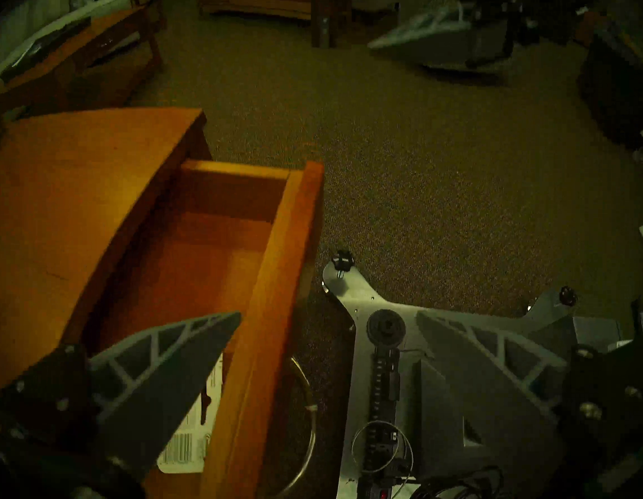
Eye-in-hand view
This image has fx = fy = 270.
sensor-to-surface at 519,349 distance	6.9 centimeters.
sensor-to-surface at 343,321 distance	78.7 centimeters.
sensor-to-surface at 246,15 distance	232.3 centimeters.
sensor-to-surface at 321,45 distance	182.9 centimeters.
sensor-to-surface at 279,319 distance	18.7 centimeters.
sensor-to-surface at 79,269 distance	17.9 centimeters.
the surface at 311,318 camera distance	78.7 centimeters.
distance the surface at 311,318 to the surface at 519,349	74.4 centimeters.
